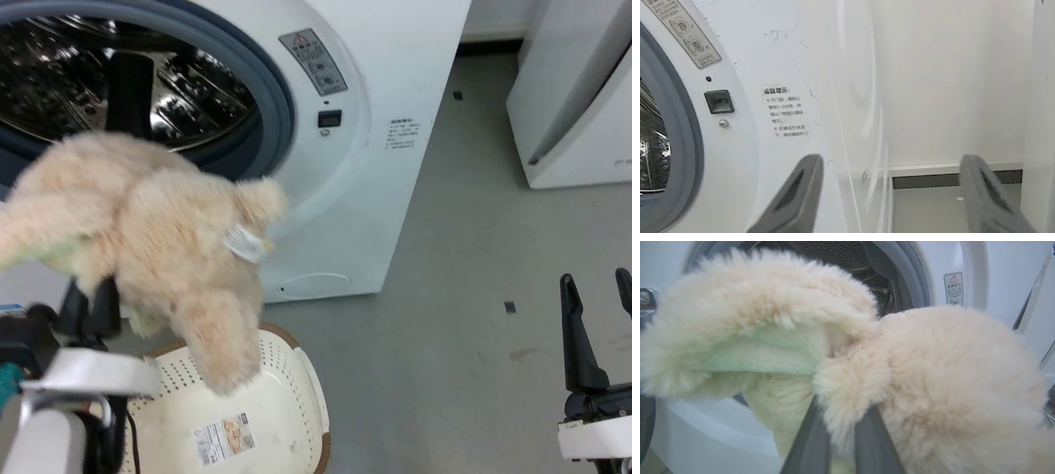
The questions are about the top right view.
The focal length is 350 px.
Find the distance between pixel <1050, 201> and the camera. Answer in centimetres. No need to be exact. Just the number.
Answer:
54
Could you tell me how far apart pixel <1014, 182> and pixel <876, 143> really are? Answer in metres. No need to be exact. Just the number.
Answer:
0.47
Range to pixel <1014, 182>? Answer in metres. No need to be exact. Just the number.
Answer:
0.87
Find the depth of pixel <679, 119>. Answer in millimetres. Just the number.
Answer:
349
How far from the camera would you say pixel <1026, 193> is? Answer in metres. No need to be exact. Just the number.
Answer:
0.67
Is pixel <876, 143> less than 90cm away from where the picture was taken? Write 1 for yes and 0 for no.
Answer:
1
